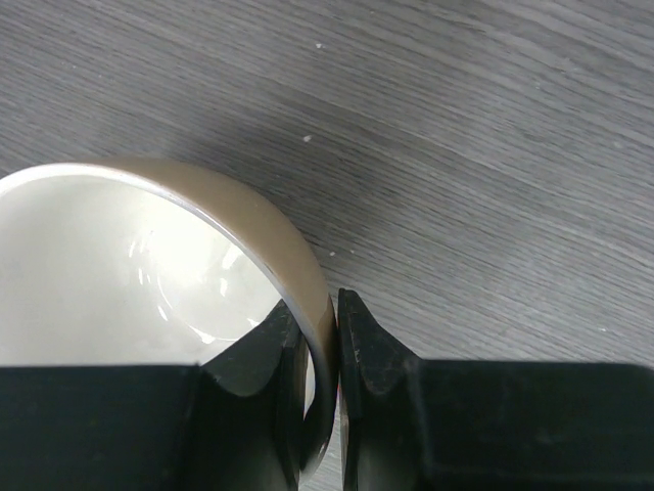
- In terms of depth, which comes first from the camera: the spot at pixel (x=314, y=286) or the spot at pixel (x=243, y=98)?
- the spot at pixel (x=314, y=286)
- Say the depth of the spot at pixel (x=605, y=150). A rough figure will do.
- 15 cm
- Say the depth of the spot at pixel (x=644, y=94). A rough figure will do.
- 14 cm
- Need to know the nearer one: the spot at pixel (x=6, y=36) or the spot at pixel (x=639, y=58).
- the spot at pixel (x=639, y=58)
